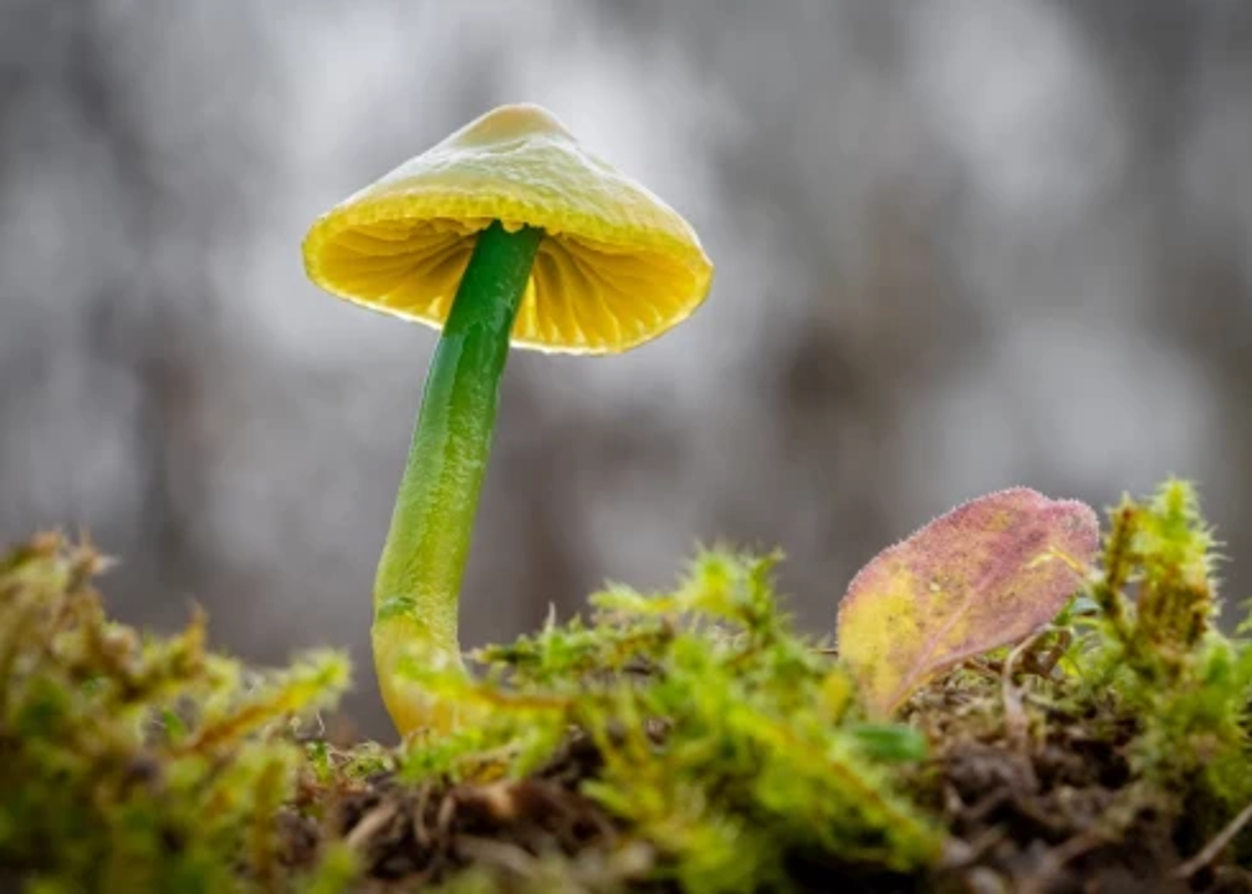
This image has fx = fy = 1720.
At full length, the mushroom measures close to 0.043 m.
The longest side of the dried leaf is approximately 0.016 m.
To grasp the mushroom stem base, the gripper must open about 0.005 m.
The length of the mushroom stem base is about 0.035 m.
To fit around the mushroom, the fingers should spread 0.024 m.
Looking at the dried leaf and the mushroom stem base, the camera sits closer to the dried leaf.
